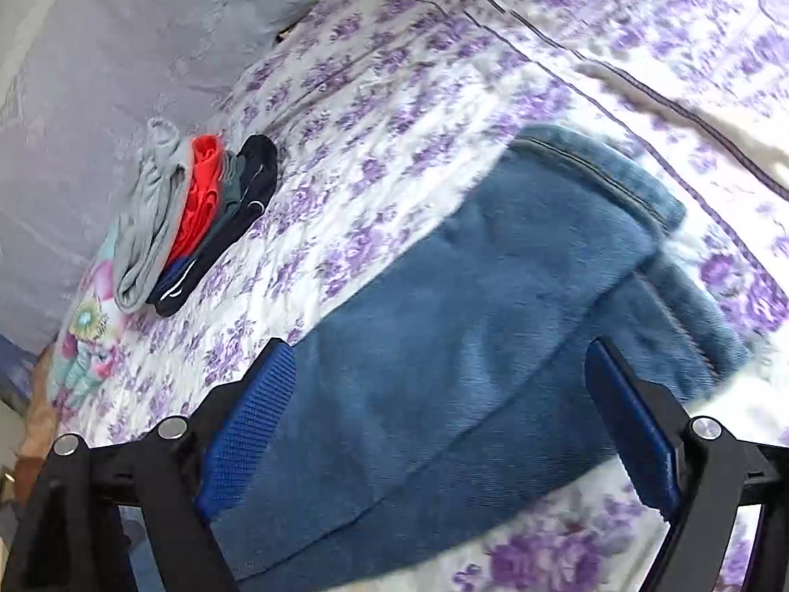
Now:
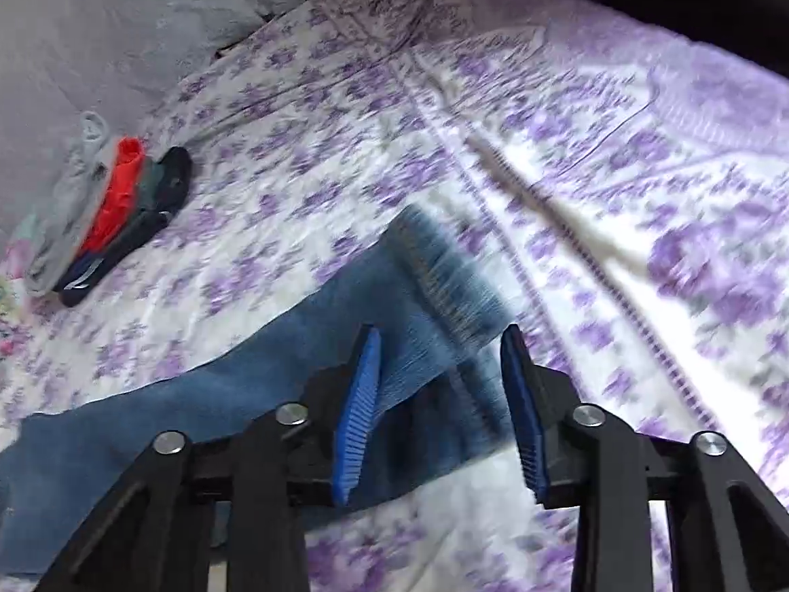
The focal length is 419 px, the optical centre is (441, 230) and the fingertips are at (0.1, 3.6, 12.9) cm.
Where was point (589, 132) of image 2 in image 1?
[710, 42]
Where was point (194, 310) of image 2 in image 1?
[310, 294]
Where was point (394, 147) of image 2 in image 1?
[501, 87]
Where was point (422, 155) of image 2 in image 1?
[537, 89]
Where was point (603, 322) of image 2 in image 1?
out of view
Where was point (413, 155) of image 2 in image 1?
[526, 90]
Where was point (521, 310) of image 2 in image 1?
[707, 231]
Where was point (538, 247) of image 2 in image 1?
[699, 163]
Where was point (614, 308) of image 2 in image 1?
out of view
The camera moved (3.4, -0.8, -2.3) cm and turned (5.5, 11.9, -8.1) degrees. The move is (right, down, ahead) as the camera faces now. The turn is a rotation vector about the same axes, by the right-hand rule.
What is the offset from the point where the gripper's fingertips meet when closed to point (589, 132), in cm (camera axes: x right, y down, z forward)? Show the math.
Same point in image 1: (710, 42)
Lens distortion: too large to triangulate
Depth by eye ~ 26.3 cm
Right of the camera ~ 9.9 cm
Down from the camera ~ -6.6 cm
Offset = (right, down, depth) - fingertips = (9.9, -6.6, 26.3) - (0.1, 3.6, 12.9) = (9.8, -10.2, 13.4) cm
Between the fingers? no
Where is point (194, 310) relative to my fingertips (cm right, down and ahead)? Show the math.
Same point in image 1: (310, 294)
Lens distortion: too large to triangulate
Depth by eye ~ 28.2 cm
Right of the camera ~ -19.3 cm
Down from the camera ~ 6.3 cm
Offset = (right, down, depth) - fingertips = (-19.3, 6.3, 28.2) - (0.1, 3.6, 12.9) = (-19.4, 2.7, 15.3) cm
Between the fingers? no
